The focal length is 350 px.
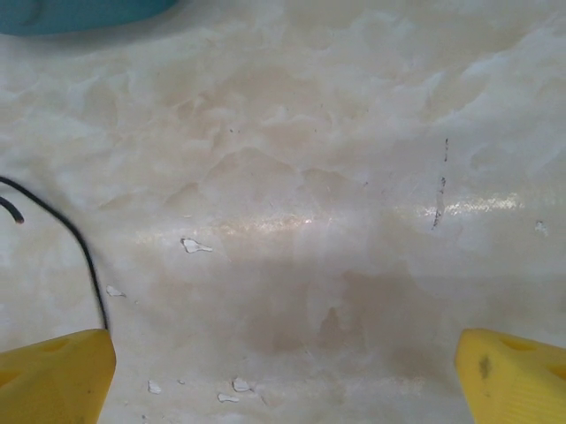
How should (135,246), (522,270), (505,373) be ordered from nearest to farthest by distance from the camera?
(505,373) < (522,270) < (135,246)

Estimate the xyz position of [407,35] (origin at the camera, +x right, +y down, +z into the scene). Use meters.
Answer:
(0.053, -0.077, 0.148)

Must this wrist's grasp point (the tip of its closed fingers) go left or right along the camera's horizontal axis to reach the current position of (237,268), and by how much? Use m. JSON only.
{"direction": "left", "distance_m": 0.023}

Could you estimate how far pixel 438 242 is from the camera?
5.85 inches

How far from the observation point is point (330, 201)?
158 mm

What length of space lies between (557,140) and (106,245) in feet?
0.699

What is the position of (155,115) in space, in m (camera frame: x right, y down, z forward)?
(-0.064, -0.051, 0.174)

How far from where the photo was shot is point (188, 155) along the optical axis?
6.74 inches

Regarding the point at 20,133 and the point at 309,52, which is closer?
the point at 309,52

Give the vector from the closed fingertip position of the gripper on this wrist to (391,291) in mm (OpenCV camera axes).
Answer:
(47, -2, 60)

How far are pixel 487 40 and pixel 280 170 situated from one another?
102 mm

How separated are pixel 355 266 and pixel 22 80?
204 millimetres

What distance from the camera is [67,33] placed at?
18.3 cm

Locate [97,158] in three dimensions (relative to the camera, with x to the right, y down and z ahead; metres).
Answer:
(-0.098, -0.030, 0.182)

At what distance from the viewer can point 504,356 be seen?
0.075 m

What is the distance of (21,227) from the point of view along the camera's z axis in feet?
0.635

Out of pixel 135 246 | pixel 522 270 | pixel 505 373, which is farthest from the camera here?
pixel 135 246

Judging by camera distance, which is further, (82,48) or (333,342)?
(82,48)

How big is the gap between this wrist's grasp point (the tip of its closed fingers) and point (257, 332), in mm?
77

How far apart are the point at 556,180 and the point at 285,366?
5.55 inches

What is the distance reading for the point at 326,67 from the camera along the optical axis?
0.156 meters

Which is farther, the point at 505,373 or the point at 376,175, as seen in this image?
the point at 376,175

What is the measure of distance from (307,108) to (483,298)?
11.2 cm

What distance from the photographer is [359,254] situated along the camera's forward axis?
156mm

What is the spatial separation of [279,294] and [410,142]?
90mm

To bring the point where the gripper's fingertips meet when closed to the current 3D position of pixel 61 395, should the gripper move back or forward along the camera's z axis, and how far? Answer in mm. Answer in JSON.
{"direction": "back", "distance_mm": 20}

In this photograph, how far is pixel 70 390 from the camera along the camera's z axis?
0.076 metres
